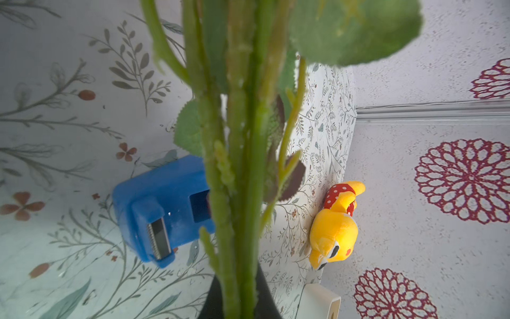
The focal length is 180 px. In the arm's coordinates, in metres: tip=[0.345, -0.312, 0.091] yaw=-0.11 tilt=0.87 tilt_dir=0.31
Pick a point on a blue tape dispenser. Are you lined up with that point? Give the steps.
Blue tape dispenser: pixel (160, 202)
Where the gripper would land if lowered vertically: (193, 227)
Gap right in the picture ≈ -0.019 m
Gap up in the picture ≈ 0.021 m
Picture right, in the arm's axes = (cos(yaw), sin(yaw)) = (cos(-0.11), sin(-0.11)) = (0.994, -0.110)
Picture up, in the arm's axes = (-sin(yaw), cos(yaw)) = (0.110, 0.994)
Move = gap right * picture right + gap up * picture up = -0.019 * (0.994, -0.110) + 0.021 * (0.110, 0.994) = (-0.017, 0.023) m
New position = tip + move = (0.345, -0.312) + (-0.017, 0.023) = (0.328, -0.289) m
Length of the move = sqrt((-0.017)^2 + 0.023^2) = 0.029 m
Lined up (within 0.02 m)? 0.029 >= 0.02, so no
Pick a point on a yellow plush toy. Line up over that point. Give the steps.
Yellow plush toy: pixel (333, 231)
Where the gripper would land if lowered vertically: (193, 227)
Gap right in the picture ≈ 0.287 m
Gap up in the picture ≈ -0.117 m
Picture right, in the arm's axes = (cos(yaw), sin(yaw)) = (cos(-0.11), sin(-0.11)) = (0.994, -0.110)
Picture up, in the arm's axes = (-sin(yaw), cos(yaw)) = (0.110, 0.994)
Move = gap right * picture right + gap up * picture up = 0.287 * (0.994, -0.110) + (-0.117) * (0.110, 0.994) = (0.272, -0.148) m
New position = tip + move = (0.345, -0.312) + (0.272, -0.148) = (0.617, -0.460) m
Length of the move = sqrt(0.272^2 + (-0.148)^2) = 0.310 m
Already lined up (within 0.02 m)? 0.310 >= 0.02, so no
